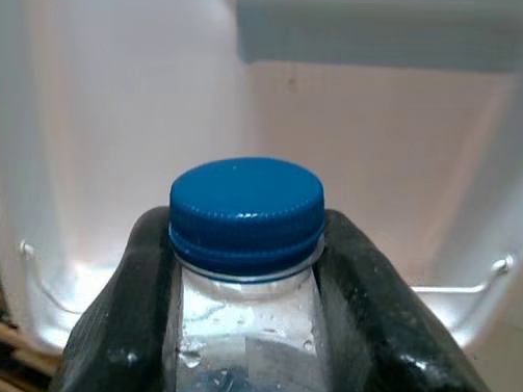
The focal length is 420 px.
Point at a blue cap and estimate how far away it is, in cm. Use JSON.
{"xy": [245, 214], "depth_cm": 6.7}
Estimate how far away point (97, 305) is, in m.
0.067
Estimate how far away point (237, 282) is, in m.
0.073
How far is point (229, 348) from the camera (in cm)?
7.6
